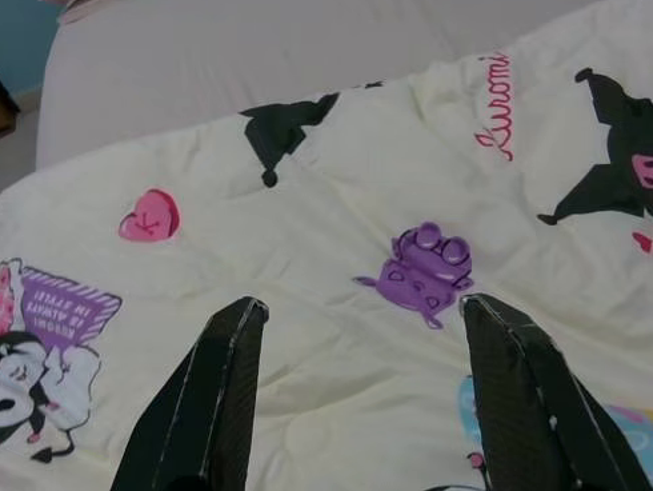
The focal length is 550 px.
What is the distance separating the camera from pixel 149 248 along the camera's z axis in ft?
1.85

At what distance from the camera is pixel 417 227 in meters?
0.53

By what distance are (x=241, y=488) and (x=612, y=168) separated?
52.4 cm

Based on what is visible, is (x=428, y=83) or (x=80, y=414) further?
(x=428, y=83)

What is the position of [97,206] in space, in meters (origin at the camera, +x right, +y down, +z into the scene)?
(-0.254, -0.043, 0.609)

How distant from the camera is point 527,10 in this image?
797 mm

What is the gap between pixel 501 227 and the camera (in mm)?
515

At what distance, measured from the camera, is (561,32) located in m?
0.68

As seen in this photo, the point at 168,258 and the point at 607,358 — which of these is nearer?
the point at 607,358

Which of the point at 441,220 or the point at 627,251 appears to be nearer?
the point at 627,251

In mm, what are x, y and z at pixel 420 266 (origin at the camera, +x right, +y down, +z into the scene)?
(87, 19, 503)

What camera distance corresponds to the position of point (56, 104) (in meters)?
0.86

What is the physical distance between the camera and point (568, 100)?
0.58m

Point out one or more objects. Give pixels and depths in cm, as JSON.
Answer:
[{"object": "blanket", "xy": [336, 179], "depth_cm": 58.1}]

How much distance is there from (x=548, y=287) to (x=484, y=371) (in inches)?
15.73

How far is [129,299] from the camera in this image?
52.7cm

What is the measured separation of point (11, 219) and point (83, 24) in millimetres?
581

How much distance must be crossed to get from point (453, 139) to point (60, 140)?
0.55 meters
